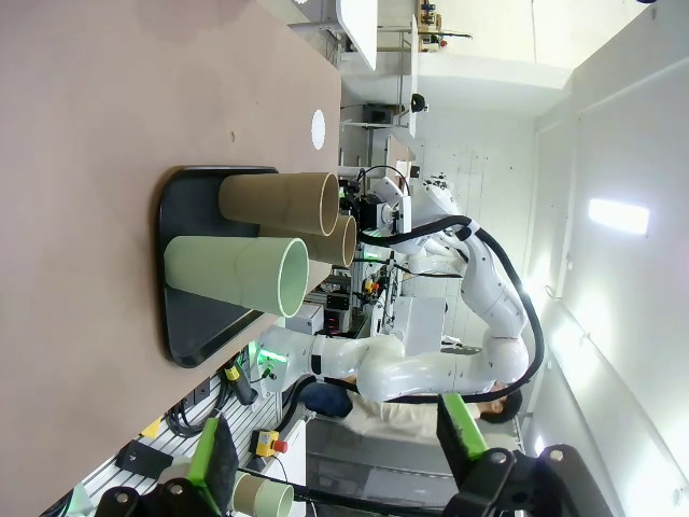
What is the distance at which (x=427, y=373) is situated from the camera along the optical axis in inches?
36.36

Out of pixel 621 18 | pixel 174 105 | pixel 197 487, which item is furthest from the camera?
pixel 621 18

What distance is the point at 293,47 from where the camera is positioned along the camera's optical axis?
2.247 ft

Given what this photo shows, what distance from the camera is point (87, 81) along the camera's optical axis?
0.901 ft

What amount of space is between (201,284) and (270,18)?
478 millimetres

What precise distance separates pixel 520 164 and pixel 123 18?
502.0 cm

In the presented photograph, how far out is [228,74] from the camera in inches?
19.66

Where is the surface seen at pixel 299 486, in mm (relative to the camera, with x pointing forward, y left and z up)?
(690, 76, -436)

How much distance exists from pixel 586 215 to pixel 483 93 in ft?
6.055

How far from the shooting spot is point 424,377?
920 millimetres

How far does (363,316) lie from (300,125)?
2.170 m

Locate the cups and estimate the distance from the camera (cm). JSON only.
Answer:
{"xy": [238, 275], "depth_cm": 38.7}

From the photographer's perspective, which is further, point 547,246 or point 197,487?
point 547,246

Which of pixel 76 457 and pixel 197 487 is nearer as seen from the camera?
pixel 197 487

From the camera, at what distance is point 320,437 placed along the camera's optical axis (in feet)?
11.105

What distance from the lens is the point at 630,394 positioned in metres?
2.083

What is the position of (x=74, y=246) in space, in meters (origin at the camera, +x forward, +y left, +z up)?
(0.302, 0.242, 0.019)

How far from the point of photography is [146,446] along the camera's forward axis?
595mm
